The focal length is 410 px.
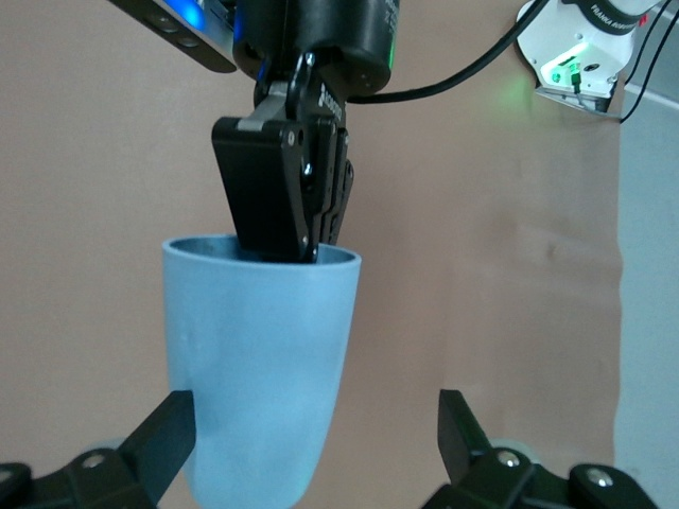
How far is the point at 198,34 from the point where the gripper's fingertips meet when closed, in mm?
181

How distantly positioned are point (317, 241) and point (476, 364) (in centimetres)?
49.6

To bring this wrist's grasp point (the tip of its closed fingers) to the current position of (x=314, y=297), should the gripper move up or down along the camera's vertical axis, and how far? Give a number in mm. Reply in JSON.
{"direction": "up", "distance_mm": 49}

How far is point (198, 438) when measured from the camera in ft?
0.497

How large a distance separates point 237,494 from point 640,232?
0.851 metres

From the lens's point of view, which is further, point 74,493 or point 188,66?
point 188,66

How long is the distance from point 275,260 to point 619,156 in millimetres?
818

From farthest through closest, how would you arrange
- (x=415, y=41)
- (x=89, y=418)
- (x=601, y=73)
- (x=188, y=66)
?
(x=601, y=73) > (x=415, y=41) > (x=188, y=66) > (x=89, y=418)

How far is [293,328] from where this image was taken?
0.138 meters

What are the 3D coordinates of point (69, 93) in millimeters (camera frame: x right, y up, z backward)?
(-314, 190, -468)

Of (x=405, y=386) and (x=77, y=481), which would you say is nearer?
(x=77, y=481)

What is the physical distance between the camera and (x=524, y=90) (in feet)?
2.286

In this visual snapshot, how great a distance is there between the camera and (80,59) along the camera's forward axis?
18.71 inches

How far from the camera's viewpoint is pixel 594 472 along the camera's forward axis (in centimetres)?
9.8

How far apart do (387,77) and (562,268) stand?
614mm

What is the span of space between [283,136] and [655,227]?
0.877m

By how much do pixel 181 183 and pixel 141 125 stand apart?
83mm

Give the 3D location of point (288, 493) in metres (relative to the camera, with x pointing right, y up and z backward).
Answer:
(-0.022, -0.093, -0.162)

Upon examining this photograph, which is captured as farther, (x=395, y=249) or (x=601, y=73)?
(x=601, y=73)

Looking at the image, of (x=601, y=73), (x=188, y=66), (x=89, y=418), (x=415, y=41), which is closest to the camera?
(x=89, y=418)

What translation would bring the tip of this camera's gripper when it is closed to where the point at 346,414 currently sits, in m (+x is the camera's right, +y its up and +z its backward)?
(0.015, -0.139, -0.368)

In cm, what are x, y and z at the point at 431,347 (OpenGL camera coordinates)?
(12.6, -12.5, -58.4)

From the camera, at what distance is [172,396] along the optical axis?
141 millimetres

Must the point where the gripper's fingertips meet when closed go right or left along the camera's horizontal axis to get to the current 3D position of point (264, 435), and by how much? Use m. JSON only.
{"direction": "left", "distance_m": 0.018}

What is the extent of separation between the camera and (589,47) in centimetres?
66.4

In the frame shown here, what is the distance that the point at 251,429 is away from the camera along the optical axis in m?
0.147

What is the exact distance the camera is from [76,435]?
1.425 feet
